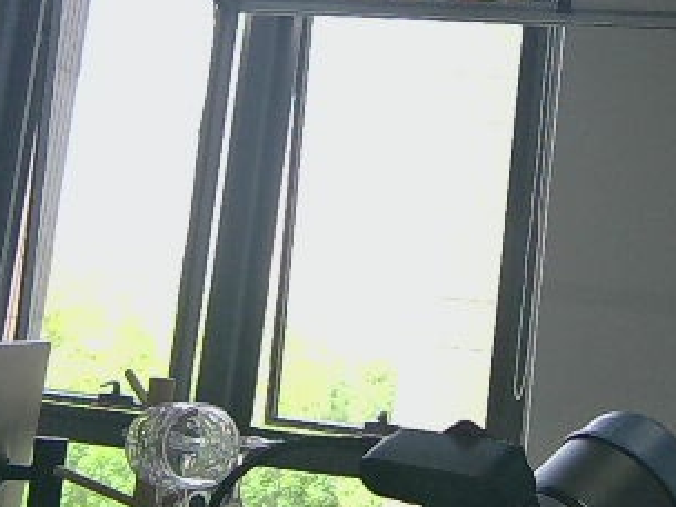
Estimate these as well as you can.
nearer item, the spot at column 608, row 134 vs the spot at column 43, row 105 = spot at column 608, row 134
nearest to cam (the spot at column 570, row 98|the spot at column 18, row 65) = spot at column 570, row 98
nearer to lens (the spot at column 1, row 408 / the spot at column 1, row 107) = spot at column 1, row 408
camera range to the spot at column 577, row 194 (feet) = 8.4
